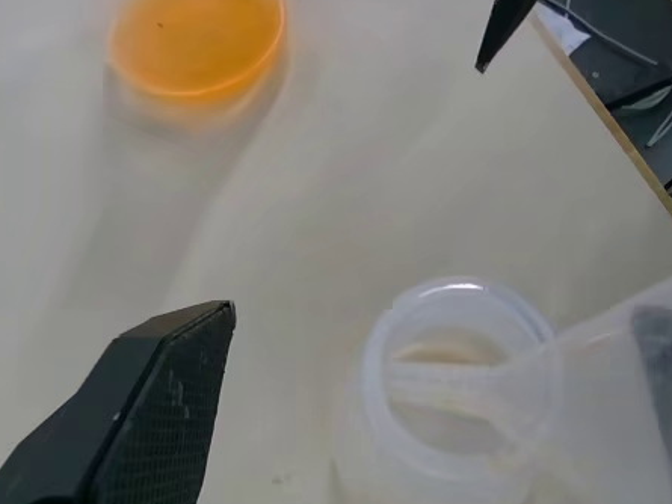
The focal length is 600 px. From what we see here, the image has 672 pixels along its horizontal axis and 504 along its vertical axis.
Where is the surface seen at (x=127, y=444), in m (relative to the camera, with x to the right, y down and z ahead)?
(-0.022, 0.020, 0.064)

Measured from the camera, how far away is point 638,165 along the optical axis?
0.305 m

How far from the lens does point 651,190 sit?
0.966ft

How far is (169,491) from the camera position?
74 mm

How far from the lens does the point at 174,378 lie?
0.250ft

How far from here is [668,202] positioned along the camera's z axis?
0.948 ft

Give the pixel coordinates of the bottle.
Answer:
[381,444]

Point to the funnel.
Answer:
[619,378]

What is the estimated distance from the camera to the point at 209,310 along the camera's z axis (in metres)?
0.094

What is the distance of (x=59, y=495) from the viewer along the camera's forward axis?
0.057 m

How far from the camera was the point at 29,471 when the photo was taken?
0.197 ft
